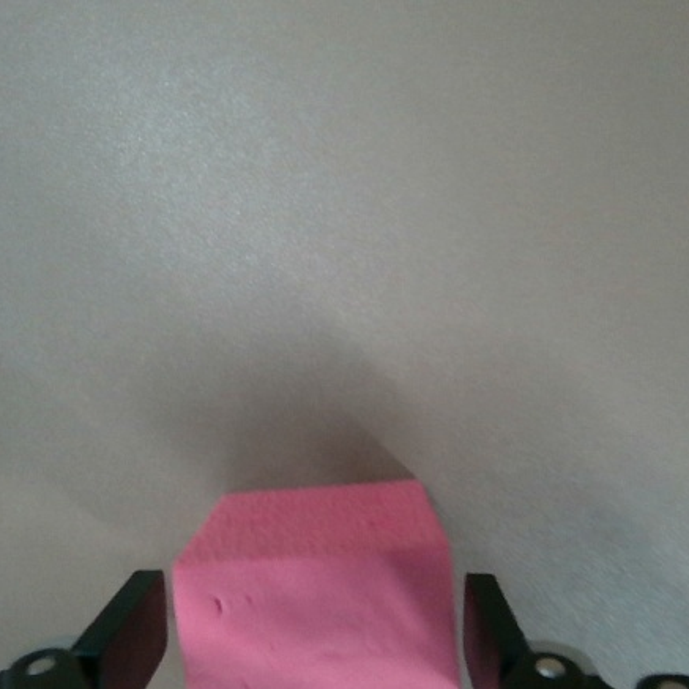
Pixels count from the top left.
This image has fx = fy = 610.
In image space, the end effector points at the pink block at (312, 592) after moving up.
